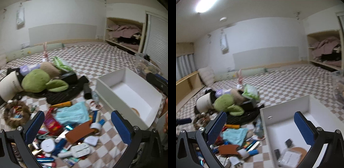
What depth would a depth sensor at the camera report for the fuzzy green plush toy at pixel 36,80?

about 35.4 cm

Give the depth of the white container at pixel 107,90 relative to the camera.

about 31.5 cm

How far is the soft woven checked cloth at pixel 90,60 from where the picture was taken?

about 76.4 cm

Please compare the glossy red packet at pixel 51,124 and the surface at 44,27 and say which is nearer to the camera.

the glossy red packet at pixel 51,124

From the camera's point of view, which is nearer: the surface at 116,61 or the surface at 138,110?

the surface at 138,110

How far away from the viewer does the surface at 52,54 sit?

about 87.7 cm

